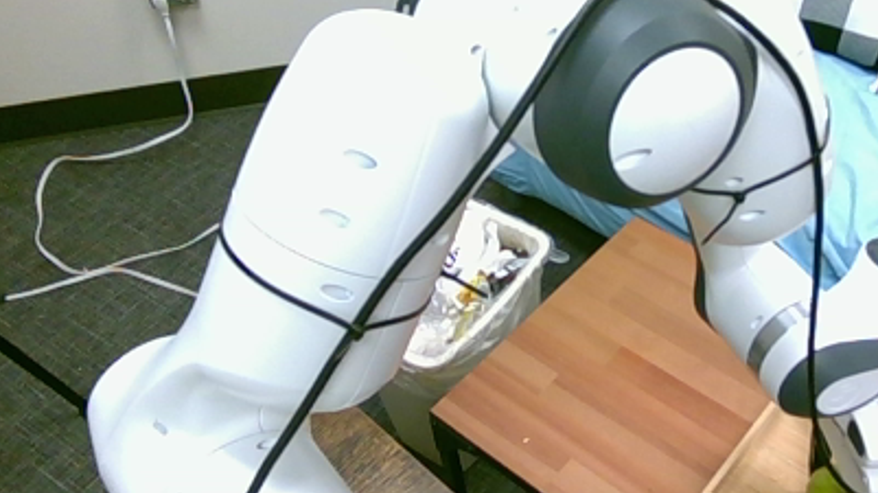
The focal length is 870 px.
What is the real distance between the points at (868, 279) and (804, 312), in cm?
5.7
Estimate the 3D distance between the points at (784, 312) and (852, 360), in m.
0.066
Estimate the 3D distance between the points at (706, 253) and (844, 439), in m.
0.269
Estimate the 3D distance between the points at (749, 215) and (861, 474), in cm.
38.8
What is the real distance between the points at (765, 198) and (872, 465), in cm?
35.8
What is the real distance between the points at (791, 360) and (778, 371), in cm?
1.7
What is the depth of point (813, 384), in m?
0.687
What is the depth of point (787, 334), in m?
0.704
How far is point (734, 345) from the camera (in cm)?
75.5
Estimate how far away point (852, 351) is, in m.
0.684
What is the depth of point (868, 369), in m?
0.685
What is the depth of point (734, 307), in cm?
74.9
